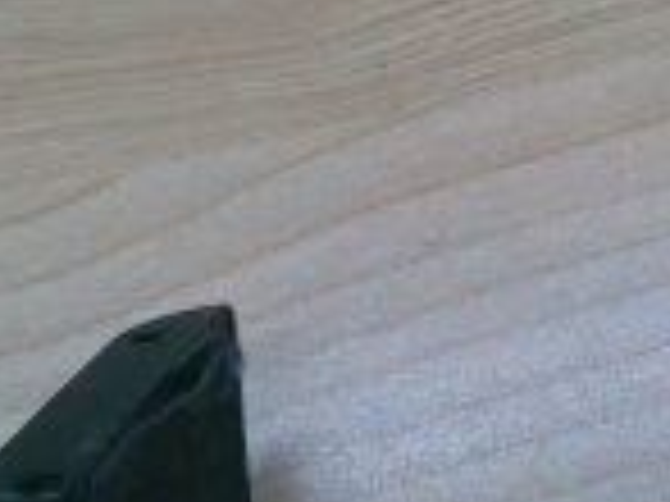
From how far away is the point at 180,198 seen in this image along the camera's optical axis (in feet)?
0.436

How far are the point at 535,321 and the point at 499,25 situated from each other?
48 mm

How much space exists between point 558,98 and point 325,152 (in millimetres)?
33

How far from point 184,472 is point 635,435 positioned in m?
0.058

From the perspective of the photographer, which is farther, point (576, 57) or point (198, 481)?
point (576, 57)

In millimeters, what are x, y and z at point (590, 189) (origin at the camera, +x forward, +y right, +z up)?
(127, 34, 8)

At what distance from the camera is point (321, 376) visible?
119mm

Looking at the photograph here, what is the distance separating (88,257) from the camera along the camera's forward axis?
0.129 meters

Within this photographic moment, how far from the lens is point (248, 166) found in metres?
0.135

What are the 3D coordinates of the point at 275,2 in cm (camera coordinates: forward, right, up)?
(15.0, -0.8, 3.6)

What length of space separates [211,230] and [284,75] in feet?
0.087

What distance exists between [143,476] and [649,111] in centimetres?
9.1

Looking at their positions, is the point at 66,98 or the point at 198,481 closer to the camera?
the point at 198,481

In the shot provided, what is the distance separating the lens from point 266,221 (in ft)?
0.425

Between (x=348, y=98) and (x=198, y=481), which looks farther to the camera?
(x=348, y=98)

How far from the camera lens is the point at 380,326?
12.1cm

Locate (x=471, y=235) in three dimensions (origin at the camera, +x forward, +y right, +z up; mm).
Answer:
(125, 18, 2)

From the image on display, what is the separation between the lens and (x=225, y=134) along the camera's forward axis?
0.452 ft

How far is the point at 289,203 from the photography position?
13.1 centimetres

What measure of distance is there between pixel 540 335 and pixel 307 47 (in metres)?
0.055

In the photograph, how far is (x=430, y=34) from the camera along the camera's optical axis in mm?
144
